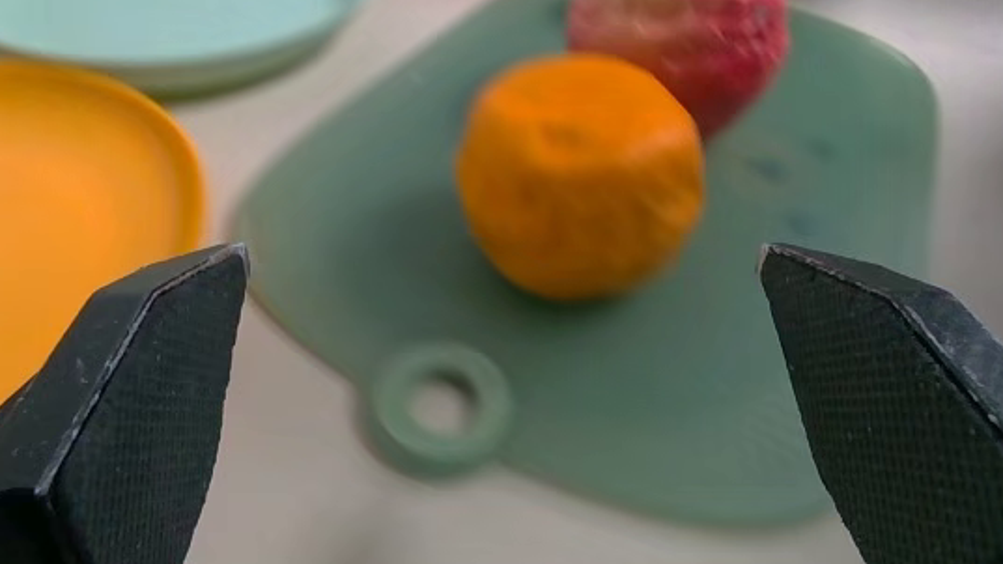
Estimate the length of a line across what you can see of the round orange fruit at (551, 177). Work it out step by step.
Actual size ~ 6.5 cm
Opposite edges: (456, 177), (703, 177)
Size in pixels = 703 - 456 = 247 px
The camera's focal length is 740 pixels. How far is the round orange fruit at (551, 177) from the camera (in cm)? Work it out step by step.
Depth = focal length * actual size / size in pixels = 740 * 6.5 / 247 = 19.5 cm
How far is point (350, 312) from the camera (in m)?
0.21
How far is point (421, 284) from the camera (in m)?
0.22
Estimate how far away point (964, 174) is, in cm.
28.4
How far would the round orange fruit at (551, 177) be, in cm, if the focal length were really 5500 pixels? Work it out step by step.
Depth = focal length * actual size / size in pixels = 5500 * 6.5 / 247 = 144.7 cm
